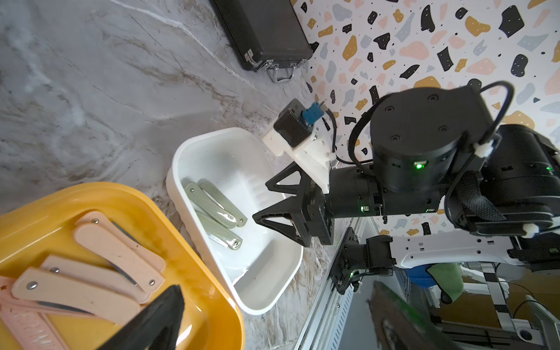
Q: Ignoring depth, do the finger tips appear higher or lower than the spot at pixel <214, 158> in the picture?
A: lower
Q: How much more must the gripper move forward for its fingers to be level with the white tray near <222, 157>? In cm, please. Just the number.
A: 27.2
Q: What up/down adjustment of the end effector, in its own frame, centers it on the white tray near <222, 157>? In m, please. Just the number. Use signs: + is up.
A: -0.034
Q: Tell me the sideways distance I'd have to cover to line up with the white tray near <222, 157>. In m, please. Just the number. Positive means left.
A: +0.098
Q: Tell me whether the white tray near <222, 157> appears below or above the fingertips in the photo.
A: above
